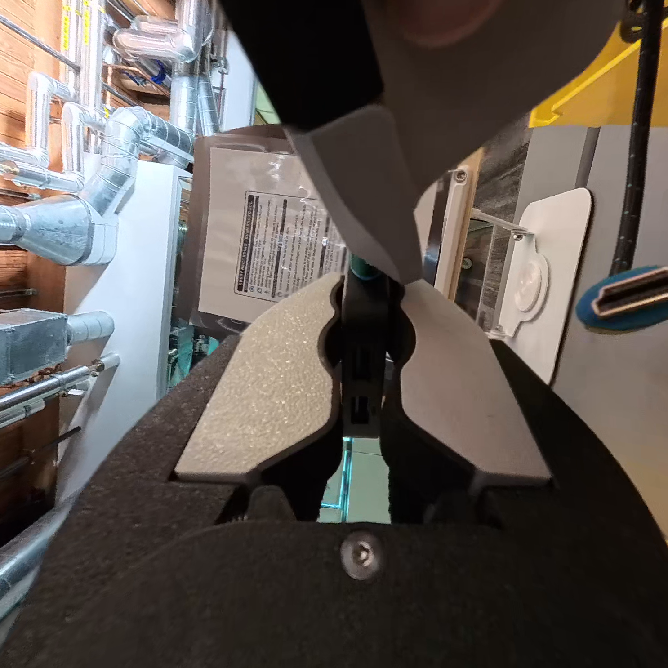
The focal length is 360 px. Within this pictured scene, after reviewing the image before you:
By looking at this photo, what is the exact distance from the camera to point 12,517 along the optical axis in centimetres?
324.7

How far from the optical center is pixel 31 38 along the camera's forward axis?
2.077 m

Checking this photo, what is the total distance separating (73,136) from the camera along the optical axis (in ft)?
7.559

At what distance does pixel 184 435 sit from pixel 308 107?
0.203 feet

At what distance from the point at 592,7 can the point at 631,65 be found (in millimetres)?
191

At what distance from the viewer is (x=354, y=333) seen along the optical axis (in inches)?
3.97

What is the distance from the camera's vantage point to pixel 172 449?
0.236 ft

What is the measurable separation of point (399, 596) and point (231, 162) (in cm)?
47.6

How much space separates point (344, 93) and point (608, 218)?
36.9cm

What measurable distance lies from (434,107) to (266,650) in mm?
77

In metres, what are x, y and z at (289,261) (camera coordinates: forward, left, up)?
(0.432, 0.050, 0.089)

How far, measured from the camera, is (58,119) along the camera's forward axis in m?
2.647

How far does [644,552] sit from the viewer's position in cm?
5.3

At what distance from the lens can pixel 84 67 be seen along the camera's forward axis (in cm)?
232.7

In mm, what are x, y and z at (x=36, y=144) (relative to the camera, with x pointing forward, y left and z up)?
(2326, 1817, 1193)

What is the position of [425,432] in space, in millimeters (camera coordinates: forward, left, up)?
(71, -18, -19)

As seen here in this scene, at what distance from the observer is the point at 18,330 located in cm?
214.8

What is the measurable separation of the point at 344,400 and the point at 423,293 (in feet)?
0.136
